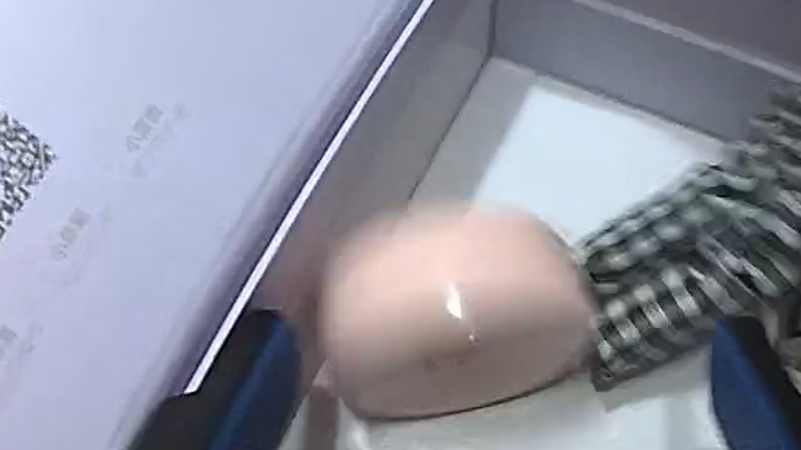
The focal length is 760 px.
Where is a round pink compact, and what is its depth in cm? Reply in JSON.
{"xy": [447, 307], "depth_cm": 12.7}
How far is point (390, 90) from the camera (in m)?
0.141
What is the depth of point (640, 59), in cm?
18.5
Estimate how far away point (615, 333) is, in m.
0.151
